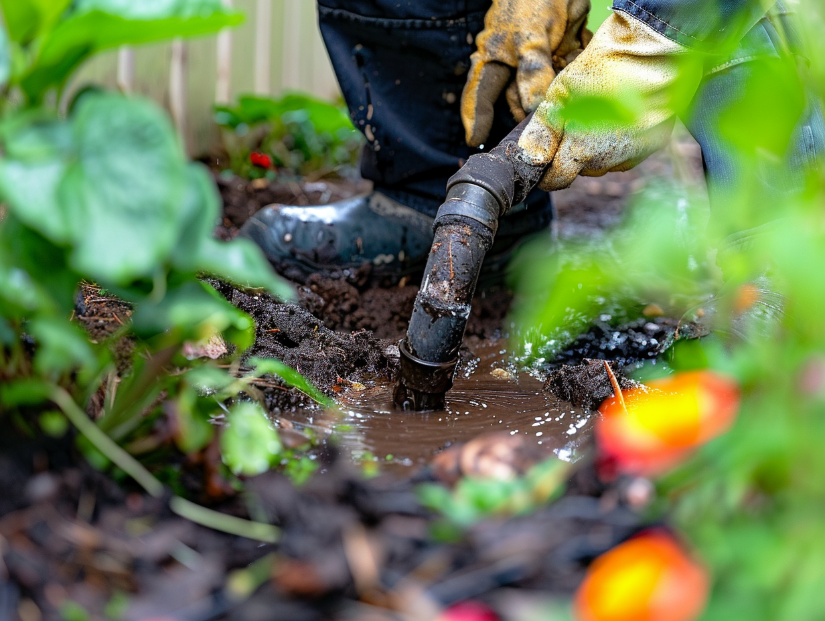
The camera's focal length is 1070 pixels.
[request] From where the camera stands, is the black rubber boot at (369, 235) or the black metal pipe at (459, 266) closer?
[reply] The black metal pipe, by the look of it.
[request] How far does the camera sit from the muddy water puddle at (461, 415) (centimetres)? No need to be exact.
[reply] It's 85 centimetres away.
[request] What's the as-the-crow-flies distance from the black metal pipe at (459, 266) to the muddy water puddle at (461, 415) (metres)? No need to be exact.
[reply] Just about 0.12 metres.
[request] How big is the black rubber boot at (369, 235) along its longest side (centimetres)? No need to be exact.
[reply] It's 32 centimetres long.
